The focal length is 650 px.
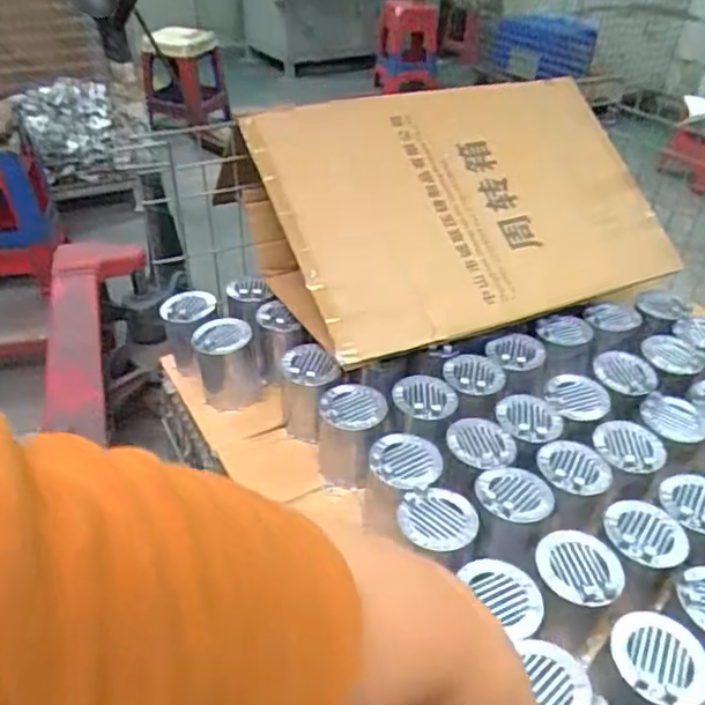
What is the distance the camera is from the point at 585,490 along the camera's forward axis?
74.5 centimetres

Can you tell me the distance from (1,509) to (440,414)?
28.14 inches

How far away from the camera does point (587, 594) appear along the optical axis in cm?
62.7

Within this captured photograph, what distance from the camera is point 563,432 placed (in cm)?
84.9

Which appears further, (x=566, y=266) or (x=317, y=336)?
(x=566, y=266)

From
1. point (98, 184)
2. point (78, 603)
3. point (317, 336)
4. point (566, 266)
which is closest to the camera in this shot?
point (78, 603)

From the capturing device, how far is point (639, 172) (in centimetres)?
126.3

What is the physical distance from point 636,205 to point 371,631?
3.312 feet

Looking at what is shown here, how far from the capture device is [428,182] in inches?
40.71

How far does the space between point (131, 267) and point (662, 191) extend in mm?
1145

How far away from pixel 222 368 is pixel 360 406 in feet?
0.761

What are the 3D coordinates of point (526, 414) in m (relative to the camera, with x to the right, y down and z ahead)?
(0.232, 0.082, 0.861)

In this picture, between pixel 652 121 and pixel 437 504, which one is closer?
pixel 437 504

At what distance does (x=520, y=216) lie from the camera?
3.333 feet

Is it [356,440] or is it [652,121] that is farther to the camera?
[652,121]

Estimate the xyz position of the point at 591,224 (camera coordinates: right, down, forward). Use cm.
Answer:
(40.0, -21.4, 108.3)

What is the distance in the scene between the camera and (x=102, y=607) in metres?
0.167

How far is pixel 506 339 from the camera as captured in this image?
38.31 inches

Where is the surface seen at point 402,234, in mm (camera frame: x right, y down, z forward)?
(103, -243, 1327)

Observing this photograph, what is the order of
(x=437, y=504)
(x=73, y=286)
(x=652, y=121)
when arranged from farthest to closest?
(x=73, y=286) > (x=652, y=121) > (x=437, y=504)

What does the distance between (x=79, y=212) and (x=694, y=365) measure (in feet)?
7.994

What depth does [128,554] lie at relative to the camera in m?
0.180

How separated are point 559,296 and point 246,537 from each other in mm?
991
